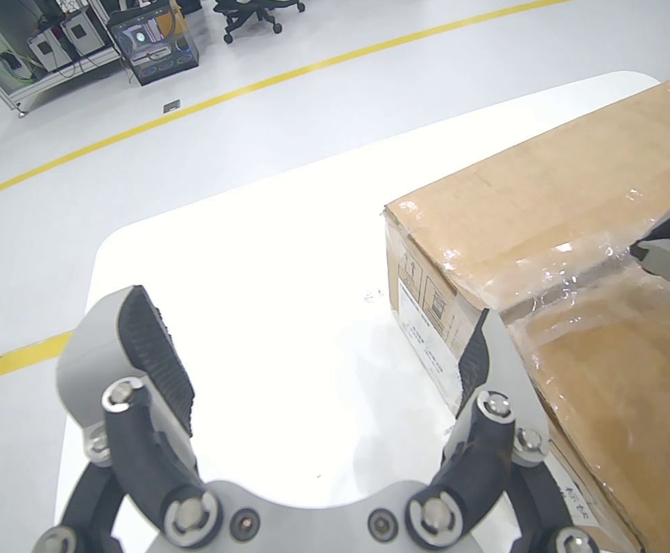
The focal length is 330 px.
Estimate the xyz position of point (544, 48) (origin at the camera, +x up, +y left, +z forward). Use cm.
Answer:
(127.3, -116.8, 183.3)

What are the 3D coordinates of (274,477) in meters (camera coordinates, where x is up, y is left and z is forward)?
(-0.196, 0.059, 0.301)

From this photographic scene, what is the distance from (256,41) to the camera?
7.863ft

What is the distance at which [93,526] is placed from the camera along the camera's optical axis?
6.2 centimetres

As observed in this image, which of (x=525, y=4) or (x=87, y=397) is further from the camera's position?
(x=525, y=4)

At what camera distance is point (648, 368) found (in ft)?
0.518

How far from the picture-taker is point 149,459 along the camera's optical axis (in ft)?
0.198

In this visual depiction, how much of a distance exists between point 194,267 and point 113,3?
9.802 ft

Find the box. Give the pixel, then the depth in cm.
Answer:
(573, 206), 21.8 cm

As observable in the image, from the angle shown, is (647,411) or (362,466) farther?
(362,466)

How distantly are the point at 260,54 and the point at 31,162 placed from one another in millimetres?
1700

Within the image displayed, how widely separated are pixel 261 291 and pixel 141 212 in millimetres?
1424

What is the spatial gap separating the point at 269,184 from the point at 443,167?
273 mm

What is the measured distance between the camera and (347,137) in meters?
1.611

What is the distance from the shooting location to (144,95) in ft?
7.239

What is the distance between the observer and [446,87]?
1.729m

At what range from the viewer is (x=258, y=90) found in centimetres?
199.3

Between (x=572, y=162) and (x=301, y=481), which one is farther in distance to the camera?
(x=301, y=481)
